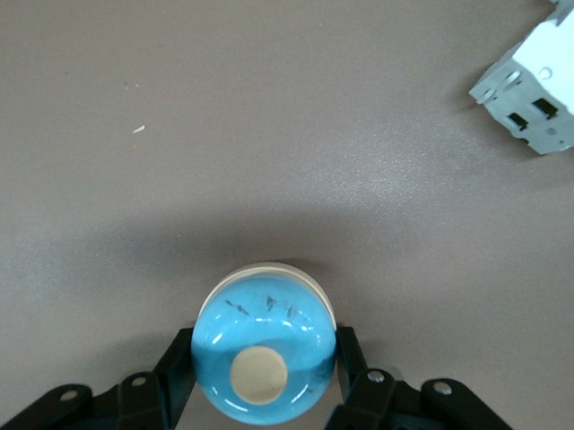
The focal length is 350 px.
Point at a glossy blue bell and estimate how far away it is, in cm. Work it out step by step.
Location: (264, 359)
Opposite edges: (193, 337), (335, 349)
Span in pixels = sqrt((335 - 193)**2 + (349 - 337)**2) = 143 px
Actual span ~ 5.4 cm
Depth = focal length * actual span / span in pixels = 350 * 5.4 / 143 = 13.2 cm
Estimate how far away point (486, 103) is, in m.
0.148
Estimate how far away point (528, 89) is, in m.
0.123
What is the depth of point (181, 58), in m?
0.163
